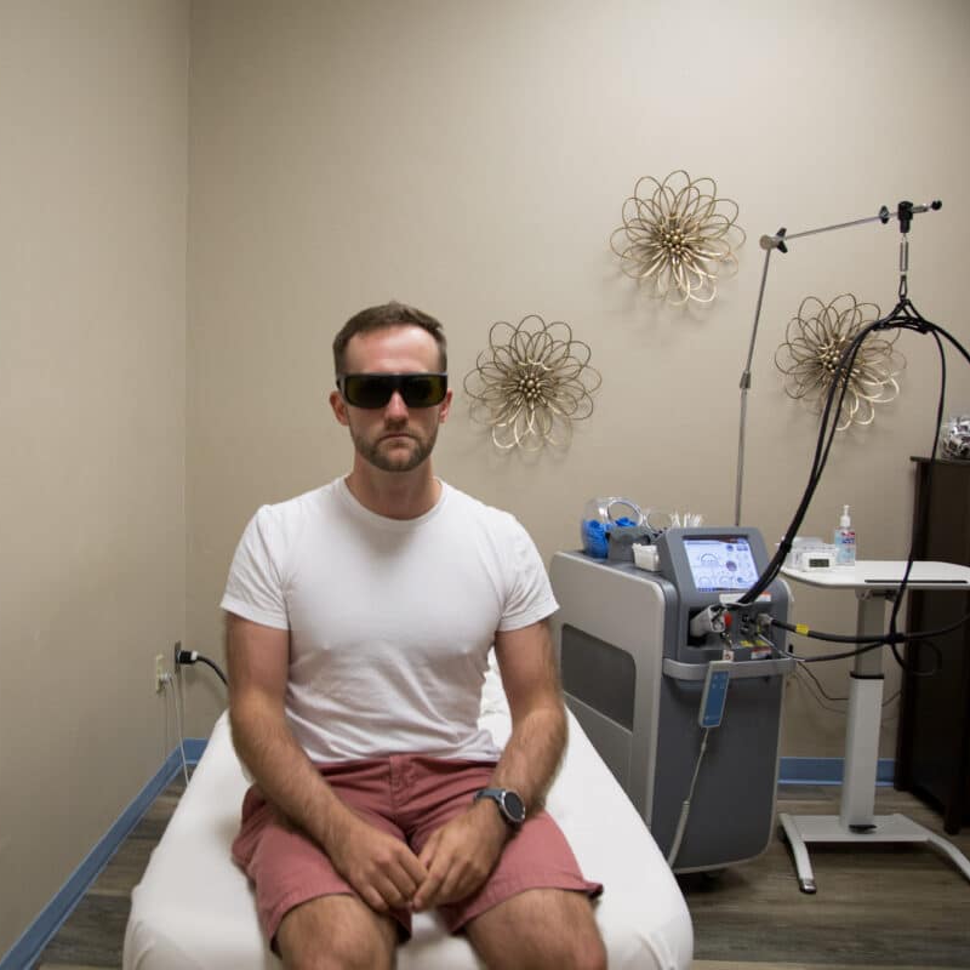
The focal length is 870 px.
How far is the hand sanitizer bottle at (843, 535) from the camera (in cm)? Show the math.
Endpoints: (842, 505), (846, 565)
Actual span ≈ 16.4 cm
Span in the image = √((846 - 842)² + (565 - 505)²) = 60 px
Distance from the camera = focal length · actual span / span in the image = 870 · 16.4 / 60 = 237.8 cm
